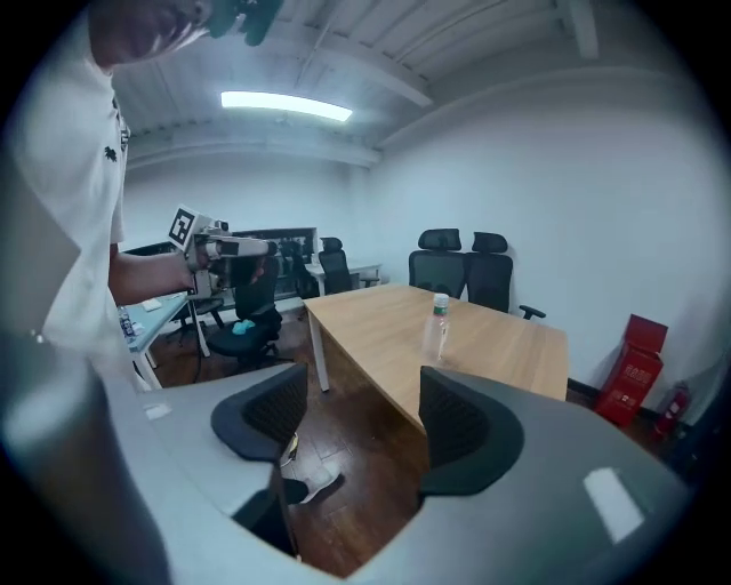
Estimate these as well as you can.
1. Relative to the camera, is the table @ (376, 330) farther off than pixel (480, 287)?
No.
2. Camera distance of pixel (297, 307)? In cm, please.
219
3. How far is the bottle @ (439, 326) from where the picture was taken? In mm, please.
463
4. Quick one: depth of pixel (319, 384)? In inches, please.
44
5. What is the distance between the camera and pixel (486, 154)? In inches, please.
40
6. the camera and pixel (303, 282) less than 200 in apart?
Yes.
